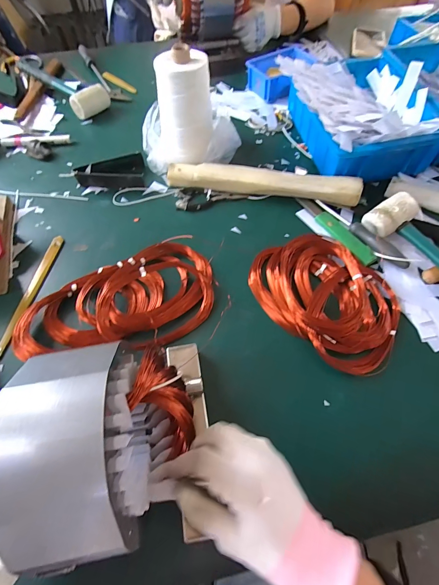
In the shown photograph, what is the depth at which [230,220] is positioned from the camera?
0.519m

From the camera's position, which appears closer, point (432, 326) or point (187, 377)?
point (187, 377)

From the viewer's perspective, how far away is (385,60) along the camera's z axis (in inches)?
23.32

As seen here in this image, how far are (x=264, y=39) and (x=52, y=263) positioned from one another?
2.474 feet

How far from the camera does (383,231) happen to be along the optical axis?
18.00 inches

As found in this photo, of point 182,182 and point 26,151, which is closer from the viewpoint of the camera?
point 182,182

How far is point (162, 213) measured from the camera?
21.04 inches

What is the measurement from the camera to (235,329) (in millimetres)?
416

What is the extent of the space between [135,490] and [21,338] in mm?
287

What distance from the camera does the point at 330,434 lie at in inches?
13.83

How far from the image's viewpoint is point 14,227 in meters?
0.523

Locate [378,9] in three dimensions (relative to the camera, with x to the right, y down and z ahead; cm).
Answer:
(102.4, -182.4, 192.7)

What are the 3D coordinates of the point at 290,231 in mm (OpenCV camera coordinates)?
(119, -103, 504)

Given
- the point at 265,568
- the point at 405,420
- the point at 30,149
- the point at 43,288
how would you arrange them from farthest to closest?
the point at 30,149 > the point at 43,288 > the point at 405,420 > the point at 265,568

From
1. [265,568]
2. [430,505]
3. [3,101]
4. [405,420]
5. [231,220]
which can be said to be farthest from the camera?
[3,101]

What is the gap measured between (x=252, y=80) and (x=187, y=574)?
86.9 centimetres

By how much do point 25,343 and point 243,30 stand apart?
0.844 metres

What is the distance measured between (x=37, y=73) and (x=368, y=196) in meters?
0.805

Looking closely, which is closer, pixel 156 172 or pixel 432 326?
pixel 432 326

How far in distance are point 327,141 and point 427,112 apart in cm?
19.4

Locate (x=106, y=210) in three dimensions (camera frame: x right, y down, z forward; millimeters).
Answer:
(-203, -147, 538)

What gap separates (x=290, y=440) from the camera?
35.1 centimetres

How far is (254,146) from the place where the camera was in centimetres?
61.7
